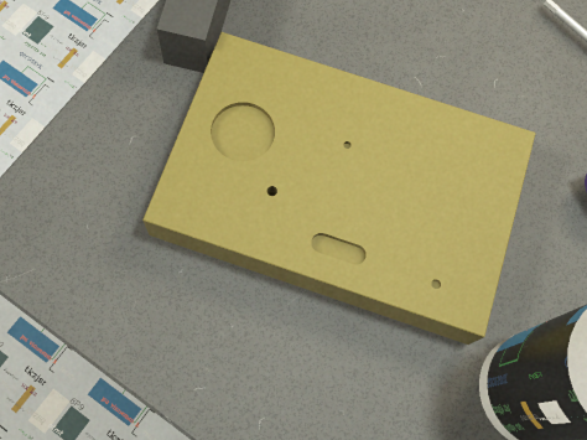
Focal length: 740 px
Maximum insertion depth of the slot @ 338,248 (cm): 0.5cm
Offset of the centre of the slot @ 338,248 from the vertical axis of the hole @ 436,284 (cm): 5.8cm
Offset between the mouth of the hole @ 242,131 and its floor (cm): 0.5cm
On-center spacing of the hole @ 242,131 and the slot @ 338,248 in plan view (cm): 9.0cm
